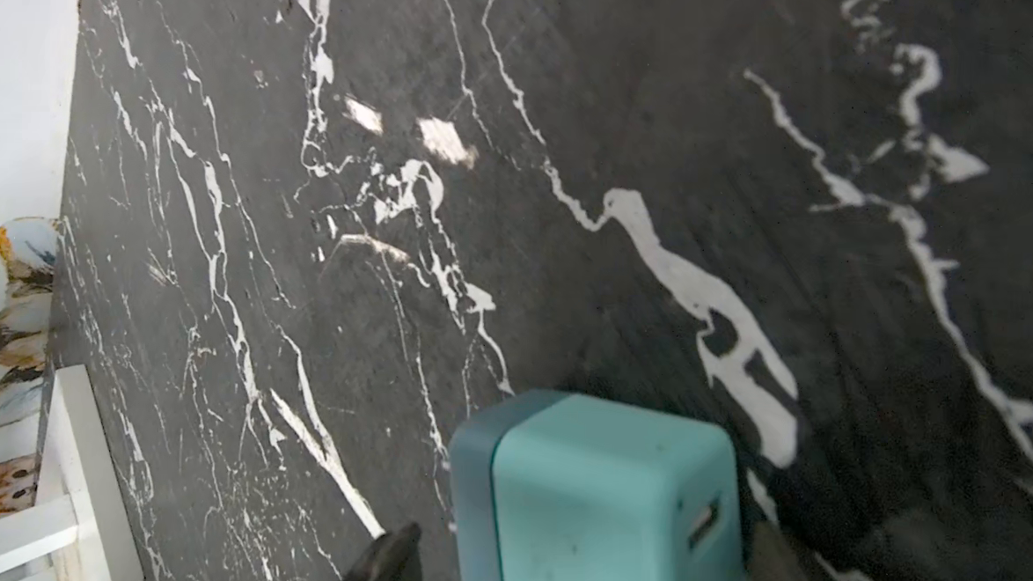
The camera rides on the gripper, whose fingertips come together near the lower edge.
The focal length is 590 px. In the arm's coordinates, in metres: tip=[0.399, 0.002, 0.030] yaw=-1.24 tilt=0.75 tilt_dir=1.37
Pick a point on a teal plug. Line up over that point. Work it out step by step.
Teal plug: at (598, 523)
Where the gripper would land: (593, 562)
Gap right in the image ≈ 0.004 m
Gap up in the image ≈ 0.009 m
Image right, in the arm's axes = (cos(yaw), sin(yaw)) = (cos(-1.24), sin(-1.24)) = (0.325, -0.946)
Image up, in the arm's axes = (-sin(yaw), cos(yaw)) = (0.946, 0.325)
Move = gap right × image right + gap up × image up = 0.004 × (0.325, -0.946) + 0.009 × (0.946, 0.325) = (0.010, -0.001) m
Goal = tip + move = (0.399, 0.002) + (0.010, -0.001) = (0.409, 0.001) m
Length of the move = √(0.010² + (-0.001)²) = 0.010 m
Lined up before the move (within 0.02 m)? 0.010 < 0.02, so yes
